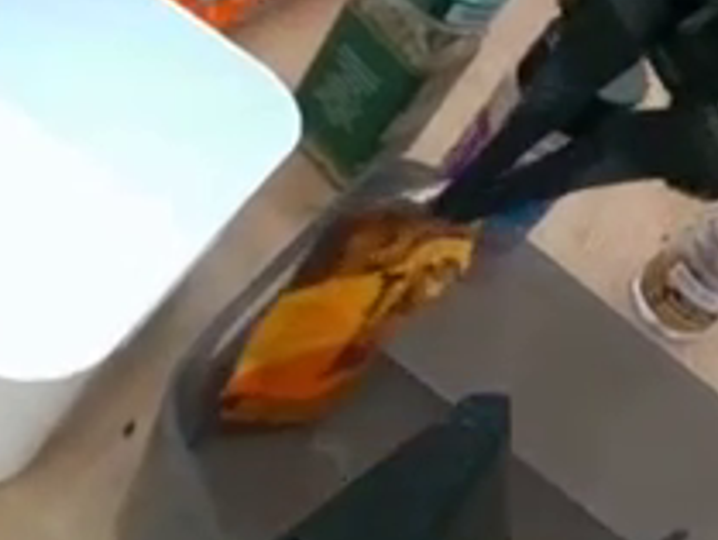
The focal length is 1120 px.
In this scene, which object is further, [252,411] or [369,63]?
[369,63]

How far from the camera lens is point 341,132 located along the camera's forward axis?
43.3cm

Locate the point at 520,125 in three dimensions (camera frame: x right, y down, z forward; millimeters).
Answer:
(45, -40, 304)

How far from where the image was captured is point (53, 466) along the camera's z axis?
0.34 meters

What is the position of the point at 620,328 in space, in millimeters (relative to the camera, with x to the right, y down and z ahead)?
(85, 19, 354)

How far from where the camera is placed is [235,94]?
1.183ft

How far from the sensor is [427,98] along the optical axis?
1.386 ft

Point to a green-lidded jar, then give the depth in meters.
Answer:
[396,36], 0.397 meters

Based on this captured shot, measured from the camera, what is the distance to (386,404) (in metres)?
0.40

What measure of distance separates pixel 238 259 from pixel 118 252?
1.70 inches

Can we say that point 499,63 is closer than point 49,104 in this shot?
No

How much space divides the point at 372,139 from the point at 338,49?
1.41 inches

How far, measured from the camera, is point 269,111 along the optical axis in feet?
1.16

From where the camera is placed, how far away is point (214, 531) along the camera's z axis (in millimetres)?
283

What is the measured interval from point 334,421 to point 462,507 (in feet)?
1.01

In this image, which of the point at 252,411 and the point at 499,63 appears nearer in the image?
the point at 252,411

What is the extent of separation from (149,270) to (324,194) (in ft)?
0.28

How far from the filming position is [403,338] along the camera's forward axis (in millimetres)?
400
